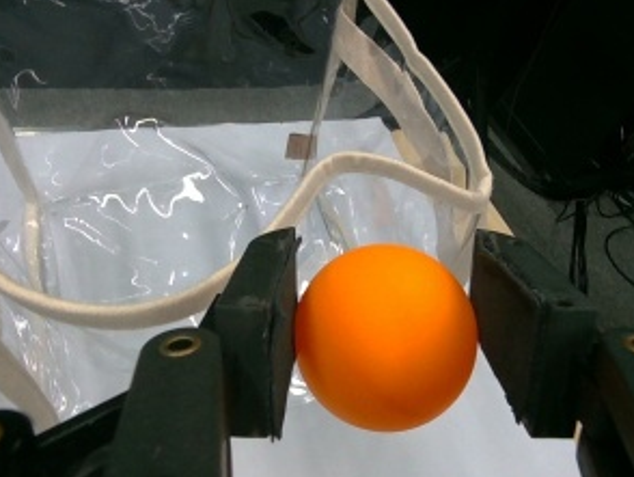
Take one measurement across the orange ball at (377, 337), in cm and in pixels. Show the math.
True size ≈ 3.5 cm
Edge pixels: (296, 337), (477, 337)
Size in the image = 477 - 296 = 181 px
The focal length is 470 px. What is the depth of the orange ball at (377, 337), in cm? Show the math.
Distance = focal length × true size / size in the image = 470 × 3.5 / 181 = 9.1 cm
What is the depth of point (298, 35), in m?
0.354
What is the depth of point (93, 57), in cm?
32.0
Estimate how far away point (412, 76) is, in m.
0.278
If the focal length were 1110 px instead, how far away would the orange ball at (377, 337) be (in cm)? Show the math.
Distance = focal length × true size / size in the image = 1110 × 3.5 / 181 = 21.5 cm
